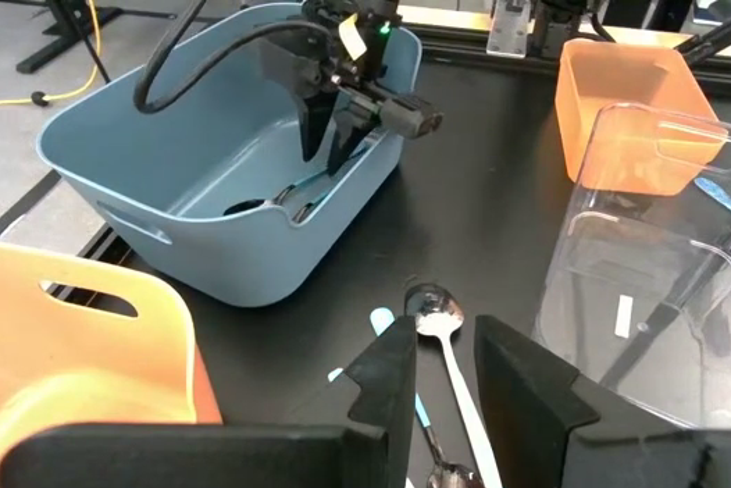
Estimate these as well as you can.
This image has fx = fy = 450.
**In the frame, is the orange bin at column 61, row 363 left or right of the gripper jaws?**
left

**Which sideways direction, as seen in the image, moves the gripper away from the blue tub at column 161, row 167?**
right

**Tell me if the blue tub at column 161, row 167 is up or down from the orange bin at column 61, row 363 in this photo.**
up

